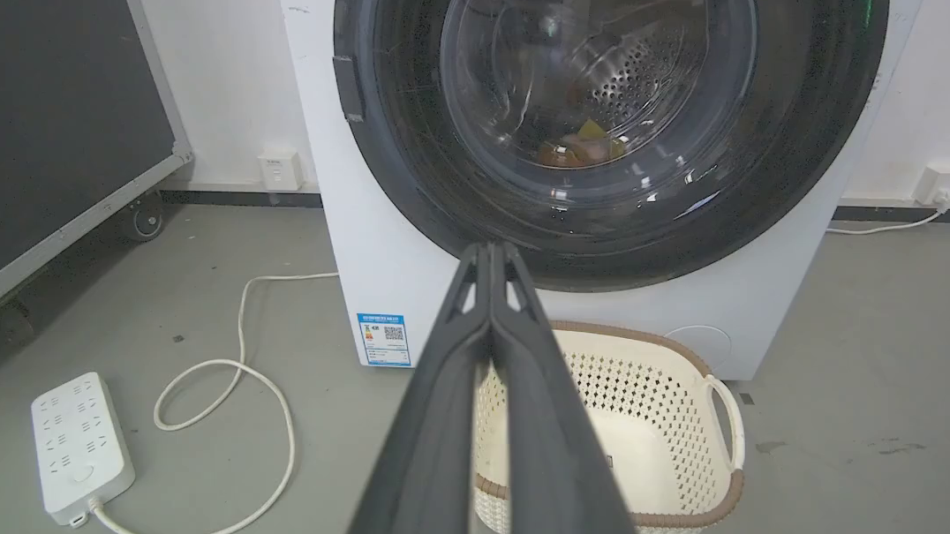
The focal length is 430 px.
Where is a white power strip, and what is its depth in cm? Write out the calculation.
Pixel: (81, 449)
Opposite edges: (39, 464), (122, 436)
Span in the image = √((122 − 39)² + (464 − 436)²) = 88 px
Actual span ≈ 11.1 cm
Depth = focal length × actual span / span in the image = 430 × 11.1 / 88 = 54.2 cm
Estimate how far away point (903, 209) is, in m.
1.081
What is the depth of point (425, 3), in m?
0.407
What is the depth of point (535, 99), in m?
0.487
